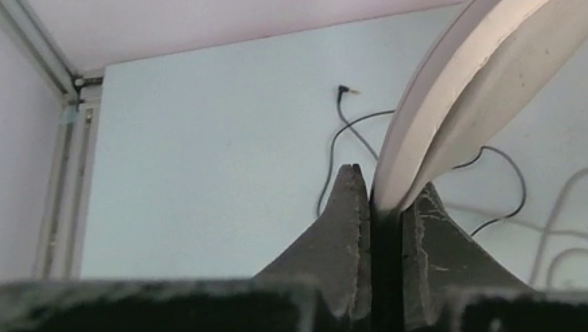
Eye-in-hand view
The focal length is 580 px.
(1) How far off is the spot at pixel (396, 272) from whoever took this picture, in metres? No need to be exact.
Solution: approximately 0.11 m
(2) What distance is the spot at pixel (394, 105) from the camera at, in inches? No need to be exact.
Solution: approximately 28 in
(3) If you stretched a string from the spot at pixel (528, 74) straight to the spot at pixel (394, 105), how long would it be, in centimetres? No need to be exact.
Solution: approximately 62 cm
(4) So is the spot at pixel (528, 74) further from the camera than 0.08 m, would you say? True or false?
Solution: true
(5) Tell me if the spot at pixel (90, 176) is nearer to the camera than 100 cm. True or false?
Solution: true
